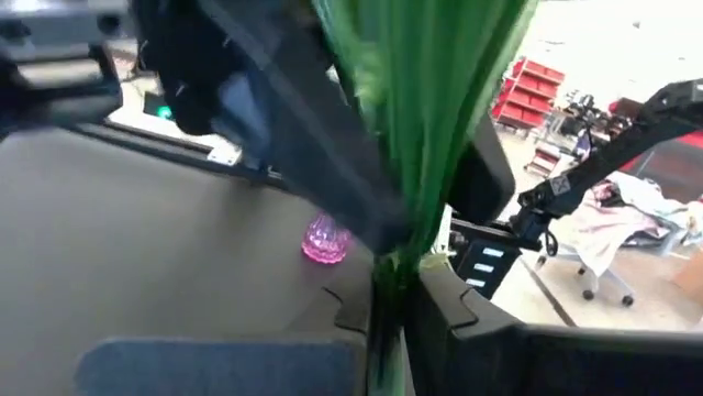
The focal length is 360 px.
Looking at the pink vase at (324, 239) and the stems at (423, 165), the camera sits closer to the stems.
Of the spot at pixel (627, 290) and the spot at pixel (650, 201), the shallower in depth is the spot at pixel (650, 201).
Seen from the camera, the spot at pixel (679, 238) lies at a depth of 2.16 m.
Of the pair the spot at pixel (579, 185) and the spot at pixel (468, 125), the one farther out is the spot at pixel (579, 185).
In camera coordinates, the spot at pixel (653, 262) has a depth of 3.51 m.
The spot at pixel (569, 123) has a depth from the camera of 4.32 m.
